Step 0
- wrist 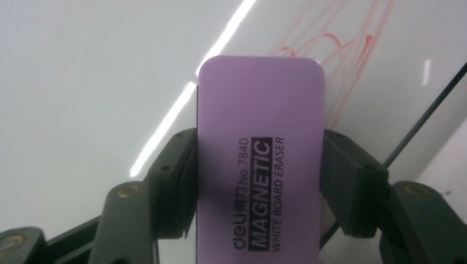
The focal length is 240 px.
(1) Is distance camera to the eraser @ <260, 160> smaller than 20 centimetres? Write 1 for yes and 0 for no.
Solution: 1
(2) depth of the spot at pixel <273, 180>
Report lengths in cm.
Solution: 8.3
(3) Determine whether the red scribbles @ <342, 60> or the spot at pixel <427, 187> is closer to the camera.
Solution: spot at pixel <427, 187>
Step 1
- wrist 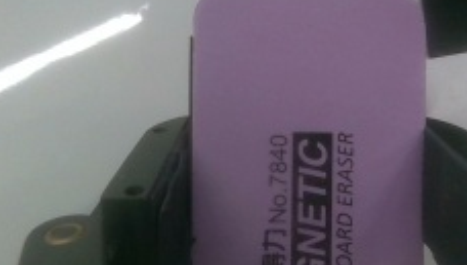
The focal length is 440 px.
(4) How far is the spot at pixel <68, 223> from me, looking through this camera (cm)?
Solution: 6.9
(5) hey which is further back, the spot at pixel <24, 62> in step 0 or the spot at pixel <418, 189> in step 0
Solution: spot at pixel <24, 62> in step 0
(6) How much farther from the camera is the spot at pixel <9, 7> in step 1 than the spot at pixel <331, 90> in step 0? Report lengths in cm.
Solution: 6.4
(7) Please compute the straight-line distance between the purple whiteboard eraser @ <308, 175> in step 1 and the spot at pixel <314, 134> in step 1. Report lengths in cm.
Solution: 0.8
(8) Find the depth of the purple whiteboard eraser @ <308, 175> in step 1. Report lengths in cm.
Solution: 8.1
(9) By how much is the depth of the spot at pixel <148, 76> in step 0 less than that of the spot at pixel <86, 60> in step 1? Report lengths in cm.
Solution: 6.9
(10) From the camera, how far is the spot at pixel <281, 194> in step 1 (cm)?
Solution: 8.2
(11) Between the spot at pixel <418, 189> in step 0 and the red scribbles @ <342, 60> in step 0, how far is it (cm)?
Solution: 7.5
